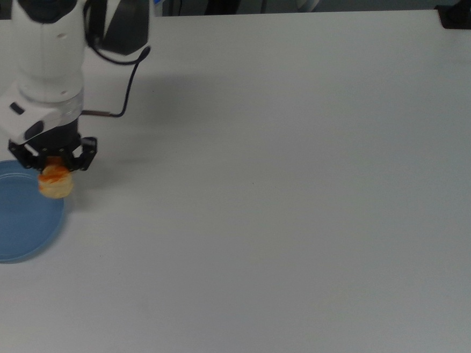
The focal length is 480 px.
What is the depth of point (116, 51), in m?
0.664
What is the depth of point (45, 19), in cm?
52.9
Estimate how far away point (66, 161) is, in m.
0.765
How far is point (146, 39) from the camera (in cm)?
65.9
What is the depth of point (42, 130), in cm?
64.1
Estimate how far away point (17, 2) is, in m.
0.531
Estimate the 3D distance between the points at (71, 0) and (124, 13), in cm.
9.3
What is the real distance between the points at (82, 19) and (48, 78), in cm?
8.1
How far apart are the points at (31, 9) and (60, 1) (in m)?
0.033
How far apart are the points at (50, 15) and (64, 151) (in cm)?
25.1
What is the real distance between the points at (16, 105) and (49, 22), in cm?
13.8
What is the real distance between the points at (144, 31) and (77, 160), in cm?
25.3
